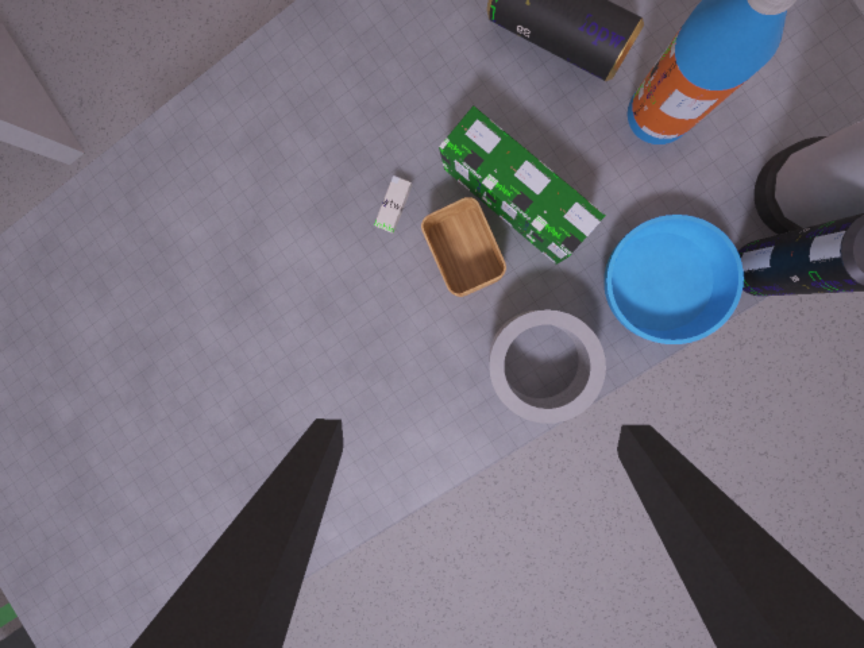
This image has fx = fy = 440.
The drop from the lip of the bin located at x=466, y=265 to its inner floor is 4.1 cm.
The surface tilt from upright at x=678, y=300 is 90°.
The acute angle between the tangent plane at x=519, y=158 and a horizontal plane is 0°.
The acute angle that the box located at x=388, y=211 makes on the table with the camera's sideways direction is 68°.
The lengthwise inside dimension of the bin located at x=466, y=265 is 7.7 cm.
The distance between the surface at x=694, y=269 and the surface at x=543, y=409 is 20.1 cm.
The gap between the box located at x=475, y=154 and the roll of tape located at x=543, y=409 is 4.6 cm.
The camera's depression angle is 83°.
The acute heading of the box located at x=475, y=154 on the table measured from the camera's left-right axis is 41°.
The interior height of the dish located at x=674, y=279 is 2.8 cm.
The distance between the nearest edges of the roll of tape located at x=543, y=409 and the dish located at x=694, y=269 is 2.9 cm.
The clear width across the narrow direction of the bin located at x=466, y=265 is 5.4 cm.
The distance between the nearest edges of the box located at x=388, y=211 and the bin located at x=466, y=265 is 3.1 cm.
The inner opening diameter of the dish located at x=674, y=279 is 10.9 cm.
